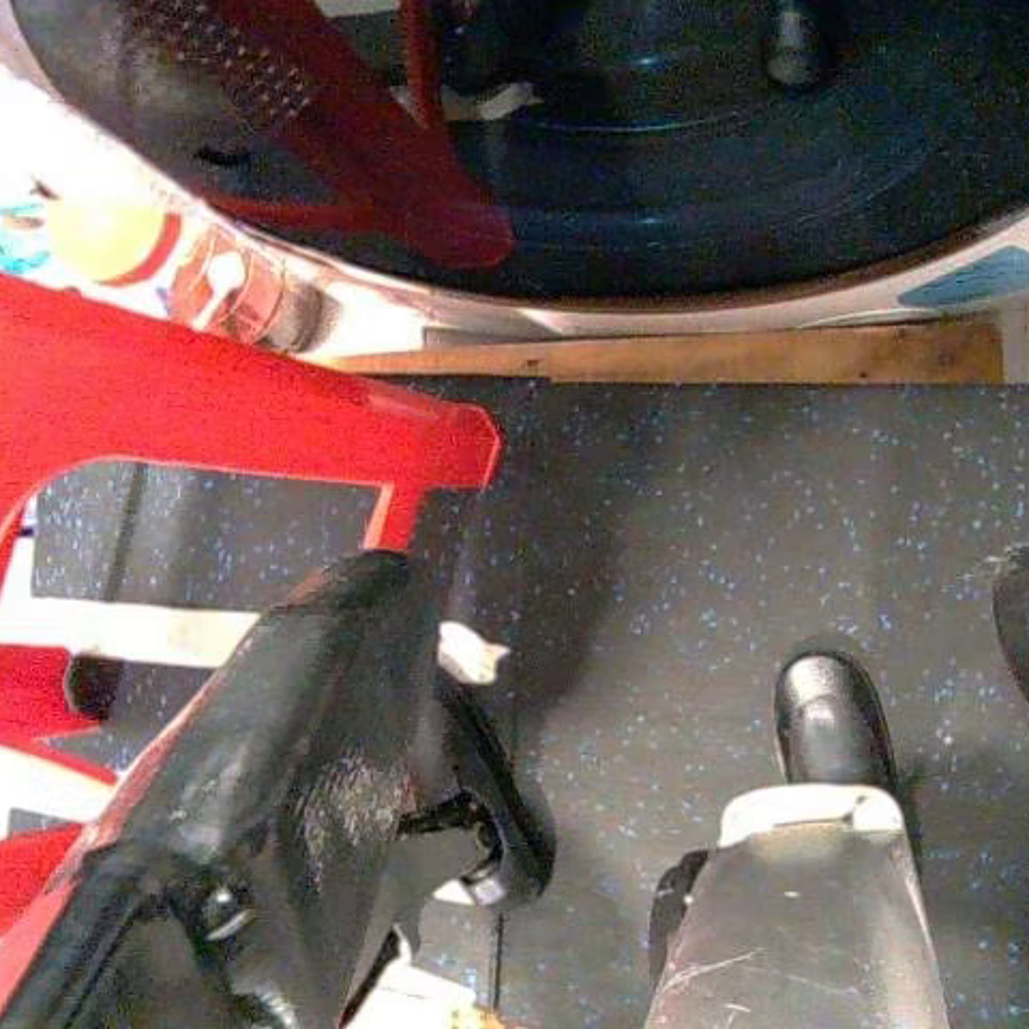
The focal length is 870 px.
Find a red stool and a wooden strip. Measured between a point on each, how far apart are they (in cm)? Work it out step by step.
Red stool: pixel (24, 380), depth ≈ 32.3 cm
Wooden strip: pixel (937, 352), depth ≈ 65.9 cm
Gap in the image plane ≈ 48.6 cm
Depth gap = 65.9 − 32.3 = 33.6 cm
Distance = √(gap in the image plane² + depth gap²) = √(48.6² + 33.6²) = 59.1 cm
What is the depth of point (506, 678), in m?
0.664
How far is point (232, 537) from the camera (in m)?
0.728
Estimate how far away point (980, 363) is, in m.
0.651
